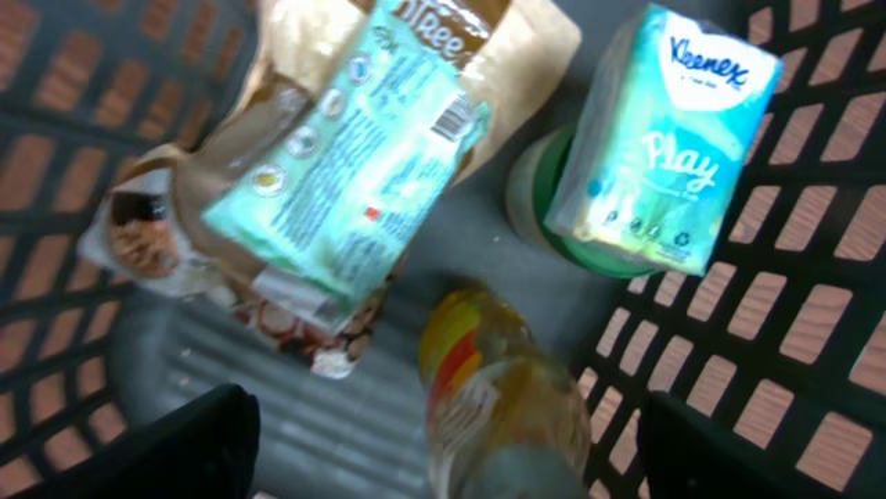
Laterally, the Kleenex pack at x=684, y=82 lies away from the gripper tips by 74mm right.
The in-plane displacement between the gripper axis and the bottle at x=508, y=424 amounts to 18mm right and 20mm down.
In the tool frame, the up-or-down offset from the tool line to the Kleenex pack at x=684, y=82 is 58mm up.
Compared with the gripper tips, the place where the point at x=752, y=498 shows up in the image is lower.
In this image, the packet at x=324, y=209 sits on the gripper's left.
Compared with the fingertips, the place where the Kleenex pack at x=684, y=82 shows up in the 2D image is higher.
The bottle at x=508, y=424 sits 117mm from the camera.
